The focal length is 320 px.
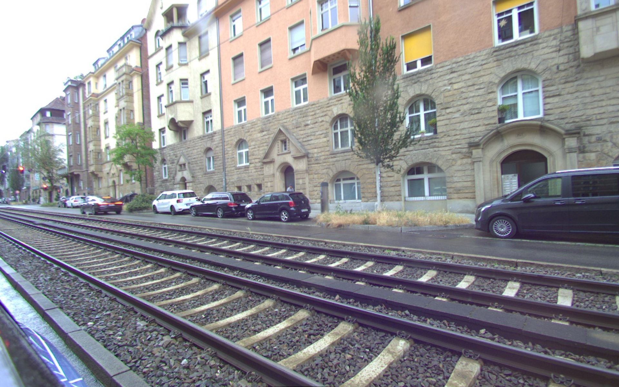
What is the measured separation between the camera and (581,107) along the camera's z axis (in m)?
11.8

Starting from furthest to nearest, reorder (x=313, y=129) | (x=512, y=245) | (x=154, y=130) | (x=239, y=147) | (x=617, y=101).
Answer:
(x=154, y=130) → (x=239, y=147) → (x=313, y=129) → (x=617, y=101) → (x=512, y=245)

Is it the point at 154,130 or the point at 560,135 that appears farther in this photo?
the point at 154,130

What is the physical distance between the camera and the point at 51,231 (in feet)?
45.6

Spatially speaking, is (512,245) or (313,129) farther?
(313,129)

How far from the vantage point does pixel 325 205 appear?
16654mm

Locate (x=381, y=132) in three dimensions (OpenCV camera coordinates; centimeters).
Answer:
(319, -240, 1330)

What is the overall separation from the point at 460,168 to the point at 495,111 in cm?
264

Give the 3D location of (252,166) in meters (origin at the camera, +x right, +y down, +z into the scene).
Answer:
(-3.87, -1.88, 23.92)

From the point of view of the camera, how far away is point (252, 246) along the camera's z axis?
954 cm

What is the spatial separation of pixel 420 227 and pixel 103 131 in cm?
4714

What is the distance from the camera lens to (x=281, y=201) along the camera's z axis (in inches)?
622

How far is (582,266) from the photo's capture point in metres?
8.32

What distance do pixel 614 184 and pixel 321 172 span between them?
13.5 metres

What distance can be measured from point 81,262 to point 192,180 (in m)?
21.9

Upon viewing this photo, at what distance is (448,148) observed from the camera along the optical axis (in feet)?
48.6

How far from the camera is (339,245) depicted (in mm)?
8490

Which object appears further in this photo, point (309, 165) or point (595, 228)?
point (309, 165)

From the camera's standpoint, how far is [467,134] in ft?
46.9

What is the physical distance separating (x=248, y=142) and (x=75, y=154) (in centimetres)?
4154

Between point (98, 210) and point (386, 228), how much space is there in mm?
22057

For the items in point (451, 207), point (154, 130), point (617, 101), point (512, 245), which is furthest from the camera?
point (154, 130)

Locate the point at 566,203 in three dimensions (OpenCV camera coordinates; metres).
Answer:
(6.86, 0.29, 8.41)
